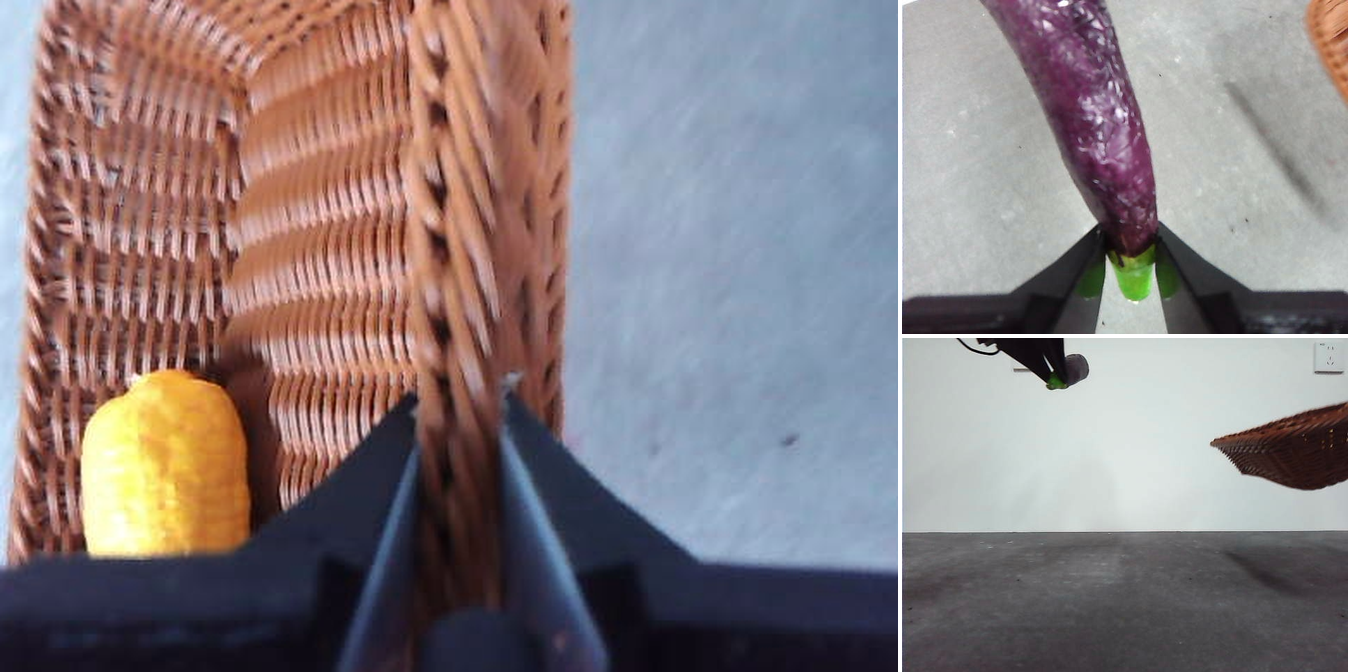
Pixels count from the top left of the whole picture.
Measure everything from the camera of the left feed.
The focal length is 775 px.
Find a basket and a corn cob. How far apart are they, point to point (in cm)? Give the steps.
Basket: pixel (337, 177), depth ≈ 23.4 cm
Corn cob: pixel (168, 466), depth ≈ 20.5 cm
Difference across the image ≈ 8.8 cm
Depth difference = 23.4 - 20.5 = 2.9 cm
Distance = sqrt(difference across the image^2 + depth difference^2) = sqrt(8.8^2 + 2.9^2) = 9.3 cm
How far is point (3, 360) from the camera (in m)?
0.543
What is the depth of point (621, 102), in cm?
37.3
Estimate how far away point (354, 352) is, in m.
0.204
